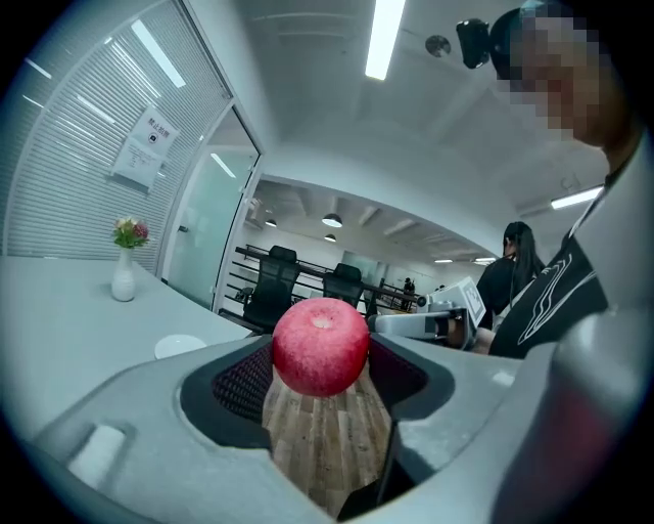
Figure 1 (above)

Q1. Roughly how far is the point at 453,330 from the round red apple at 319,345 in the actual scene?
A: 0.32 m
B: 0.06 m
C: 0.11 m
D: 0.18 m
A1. D

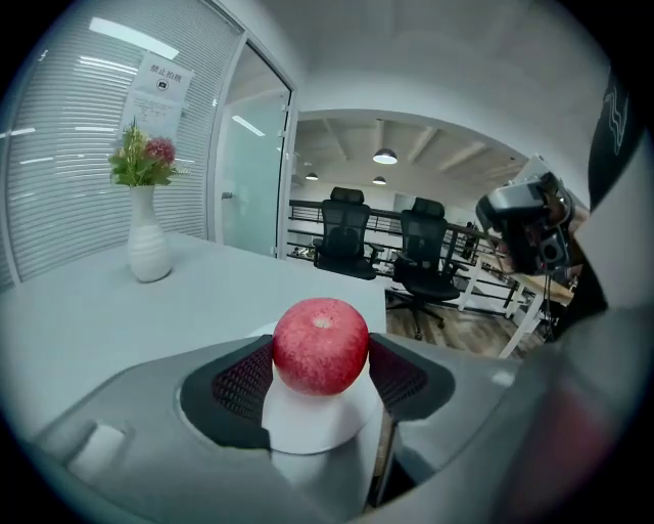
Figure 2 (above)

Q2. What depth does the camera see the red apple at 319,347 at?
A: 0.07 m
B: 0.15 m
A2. A

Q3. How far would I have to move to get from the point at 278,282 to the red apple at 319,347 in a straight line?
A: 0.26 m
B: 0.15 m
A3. A

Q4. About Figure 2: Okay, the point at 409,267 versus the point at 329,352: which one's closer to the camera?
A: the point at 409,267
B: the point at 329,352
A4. B

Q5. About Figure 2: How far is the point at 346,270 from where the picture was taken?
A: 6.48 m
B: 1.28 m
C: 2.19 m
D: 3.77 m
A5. B

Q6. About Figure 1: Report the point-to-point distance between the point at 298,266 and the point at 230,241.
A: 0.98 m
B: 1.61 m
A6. A

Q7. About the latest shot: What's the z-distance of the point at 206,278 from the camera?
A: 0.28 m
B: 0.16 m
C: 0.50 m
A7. A

